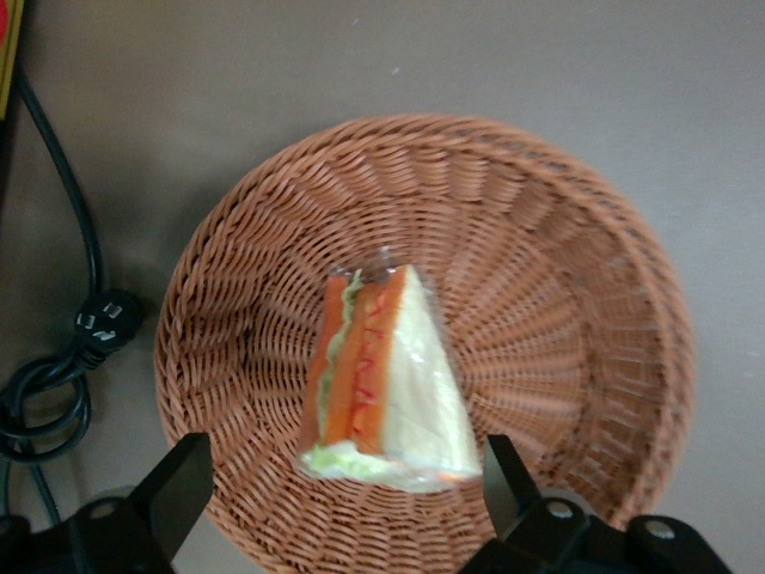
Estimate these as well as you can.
vertical gripper-frame offset to the sandwich?
Answer:
Up by 0.010 meters.
Forward gap along the gripper's pointing direction between gripper tips and the sandwich?
Answer:
~0.039 meters.
Is it a move to the right to line the TCP up with the sandwich?
Answer:
Yes.
